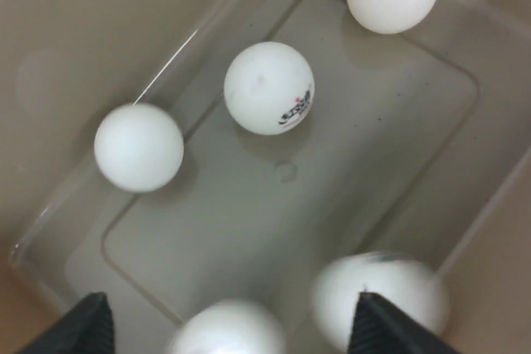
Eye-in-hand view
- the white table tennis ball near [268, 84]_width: 3.9 centimetres
